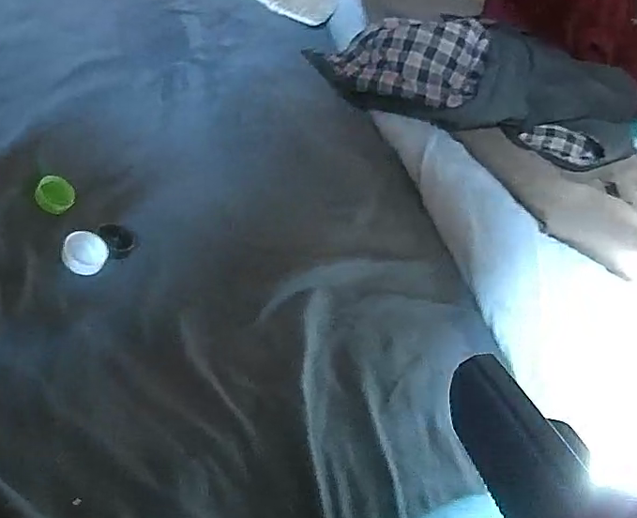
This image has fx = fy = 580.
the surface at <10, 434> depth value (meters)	0.277
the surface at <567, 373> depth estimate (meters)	0.611
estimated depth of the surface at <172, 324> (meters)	0.398
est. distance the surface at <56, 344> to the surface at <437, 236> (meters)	0.491
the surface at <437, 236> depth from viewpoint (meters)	0.705
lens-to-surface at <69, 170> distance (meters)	0.428
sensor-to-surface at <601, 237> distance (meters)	0.806
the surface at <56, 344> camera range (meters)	0.332
